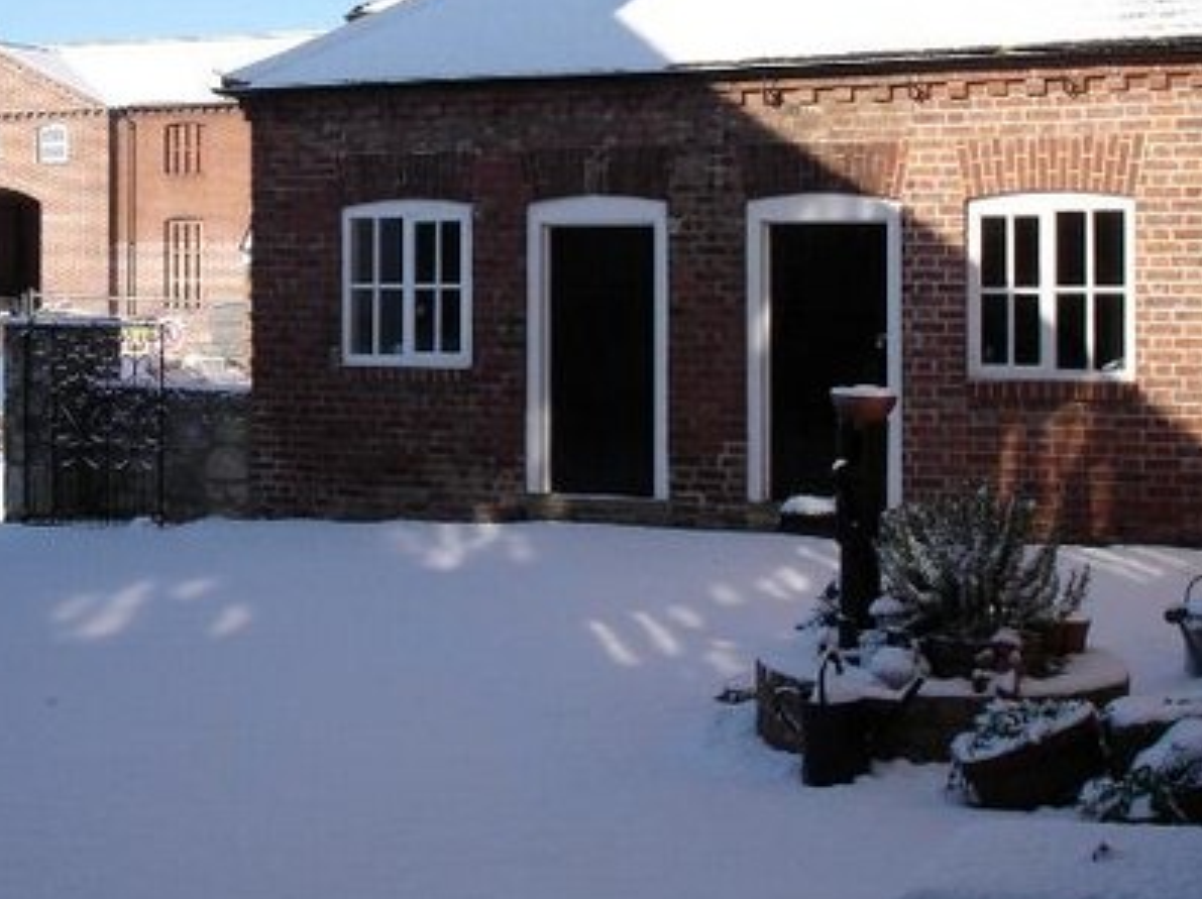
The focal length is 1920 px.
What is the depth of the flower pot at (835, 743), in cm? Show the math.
Edges: (827, 701), (827, 787)
True size ~ 30.9 cm
Size in the image = 787 - 701 = 86 px
Depth = focal length * true size / size in the image = 1920 * 30.9 / 86 = 689.9 cm
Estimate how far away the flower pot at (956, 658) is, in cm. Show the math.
Edges: (919, 648), (984, 649)
True size ~ 25.0 cm
Size in the image = sqrt((984 - 919)**2 + (649 - 648)**2) = 65 px
Depth = focal length * true size / size in the image = 1920 * 25.0 / 65 = 738.5 cm
